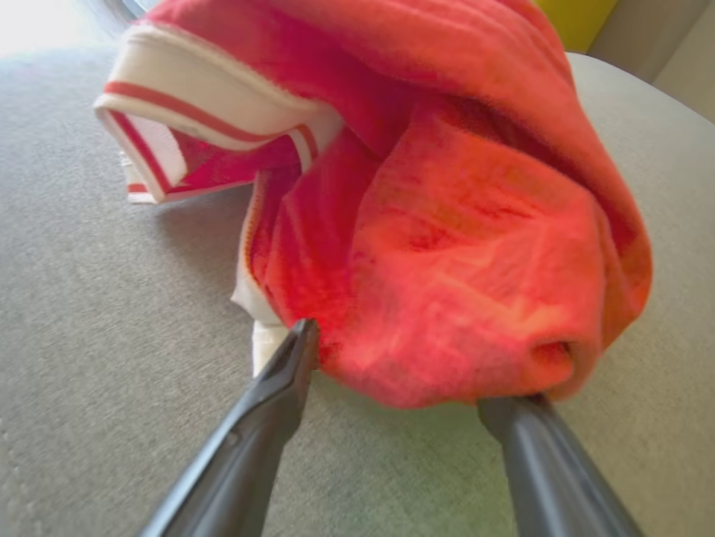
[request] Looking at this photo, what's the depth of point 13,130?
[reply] 0.197 metres
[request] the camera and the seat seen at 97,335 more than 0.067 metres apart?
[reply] yes
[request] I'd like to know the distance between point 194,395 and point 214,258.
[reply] 0.060 metres
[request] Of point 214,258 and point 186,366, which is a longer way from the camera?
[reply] point 214,258
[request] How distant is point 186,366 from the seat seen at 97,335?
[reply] 0.034 metres
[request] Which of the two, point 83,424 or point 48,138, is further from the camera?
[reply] point 48,138
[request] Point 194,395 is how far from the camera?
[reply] 0.124 metres
